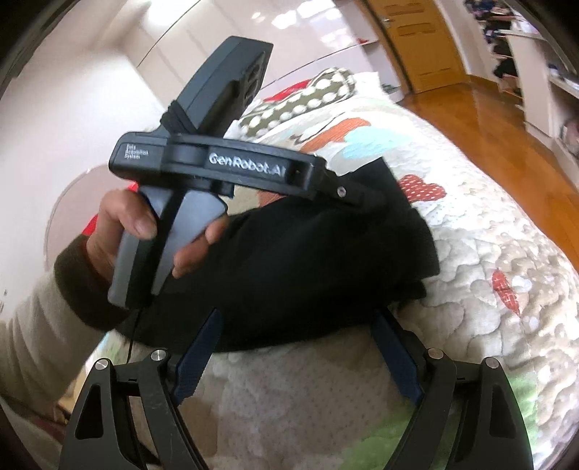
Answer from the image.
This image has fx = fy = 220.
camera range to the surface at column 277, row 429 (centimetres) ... 9.2
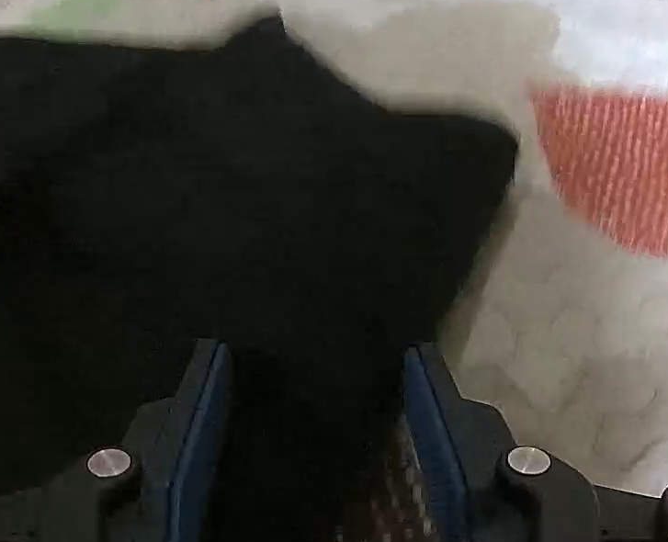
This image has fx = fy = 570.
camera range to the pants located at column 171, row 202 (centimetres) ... 18.8
